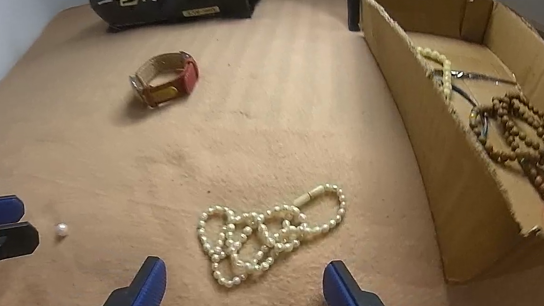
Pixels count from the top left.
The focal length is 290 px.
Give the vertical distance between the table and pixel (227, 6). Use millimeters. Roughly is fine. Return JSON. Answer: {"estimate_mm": 15}
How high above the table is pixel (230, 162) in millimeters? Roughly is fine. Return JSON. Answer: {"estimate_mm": 0}
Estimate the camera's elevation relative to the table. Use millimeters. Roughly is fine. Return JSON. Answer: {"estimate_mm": 137}
